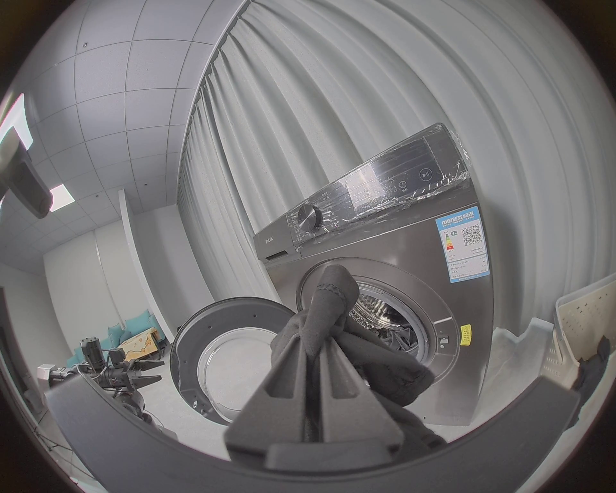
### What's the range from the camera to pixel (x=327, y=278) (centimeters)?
9.5cm

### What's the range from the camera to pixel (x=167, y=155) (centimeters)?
205.9cm

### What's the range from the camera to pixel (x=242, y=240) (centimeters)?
149.8cm

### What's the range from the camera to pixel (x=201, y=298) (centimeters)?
337.6cm

